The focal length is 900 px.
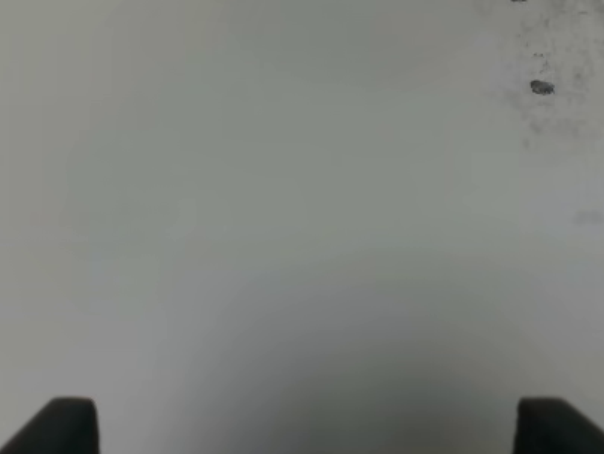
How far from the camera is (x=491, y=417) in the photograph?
0.37m

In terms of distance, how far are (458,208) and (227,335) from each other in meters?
0.12

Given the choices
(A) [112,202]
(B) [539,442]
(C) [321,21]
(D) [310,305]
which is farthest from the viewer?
(C) [321,21]

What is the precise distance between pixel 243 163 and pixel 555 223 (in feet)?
0.48

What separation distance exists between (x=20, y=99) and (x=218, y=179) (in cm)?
11.6

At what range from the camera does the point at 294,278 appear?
0.40 meters

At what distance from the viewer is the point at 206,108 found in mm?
454

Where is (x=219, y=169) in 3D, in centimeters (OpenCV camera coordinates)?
(-4.0, -2.8, 43.4)

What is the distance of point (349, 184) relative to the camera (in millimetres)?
428

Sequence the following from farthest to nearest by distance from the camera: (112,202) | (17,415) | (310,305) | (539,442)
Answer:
1. (112,202)
2. (310,305)
3. (17,415)
4. (539,442)

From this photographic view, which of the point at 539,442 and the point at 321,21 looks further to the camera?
the point at 321,21

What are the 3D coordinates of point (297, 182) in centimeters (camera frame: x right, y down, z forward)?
(-0.2, -2.1, 42.9)

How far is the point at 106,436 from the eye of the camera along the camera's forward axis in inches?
14.30

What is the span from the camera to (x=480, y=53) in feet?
1.54

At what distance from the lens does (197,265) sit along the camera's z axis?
0.41m

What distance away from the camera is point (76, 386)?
37.5cm

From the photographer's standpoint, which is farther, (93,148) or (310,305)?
(93,148)

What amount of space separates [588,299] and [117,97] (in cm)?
24.6

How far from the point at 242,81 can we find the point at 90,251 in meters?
0.12

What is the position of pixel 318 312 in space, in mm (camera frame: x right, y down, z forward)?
(7, 37, 392)

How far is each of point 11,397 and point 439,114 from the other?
0.782 ft

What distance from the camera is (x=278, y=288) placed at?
399 mm

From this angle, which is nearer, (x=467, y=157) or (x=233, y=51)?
(x=467, y=157)
